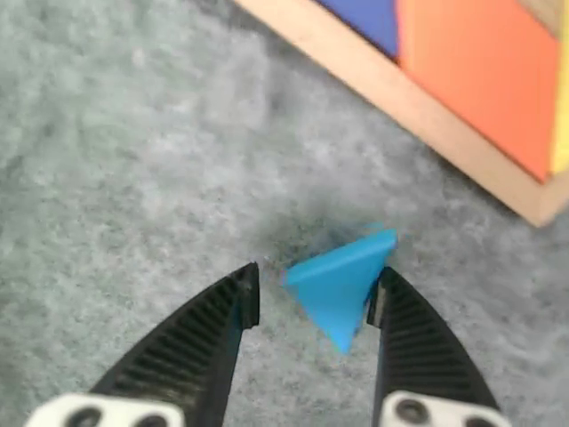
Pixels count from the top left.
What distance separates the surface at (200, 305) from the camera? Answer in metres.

Its depth is about 0.103 m.

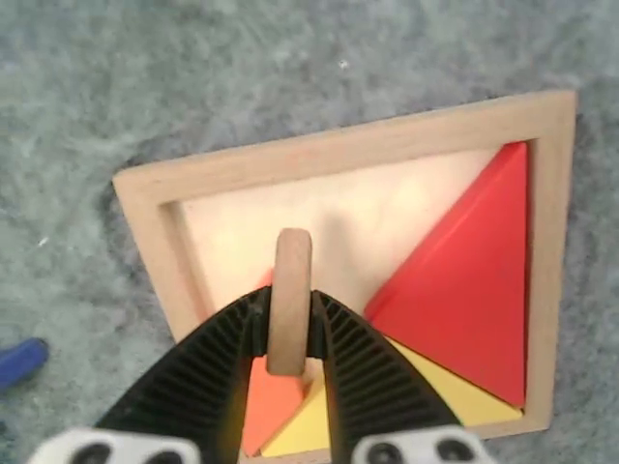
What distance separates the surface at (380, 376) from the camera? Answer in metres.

Its depth is about 0.092 m.

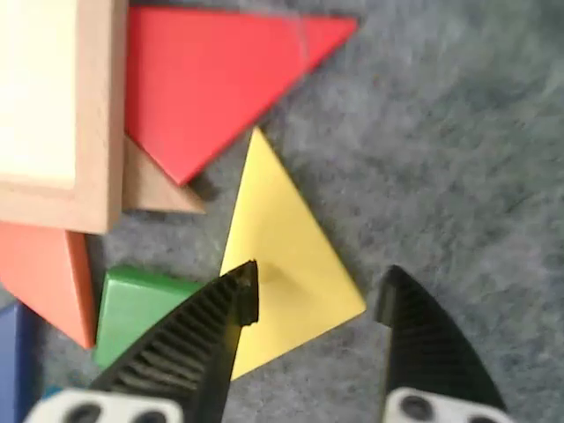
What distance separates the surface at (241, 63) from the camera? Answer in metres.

Its depth is about 0.113 m.

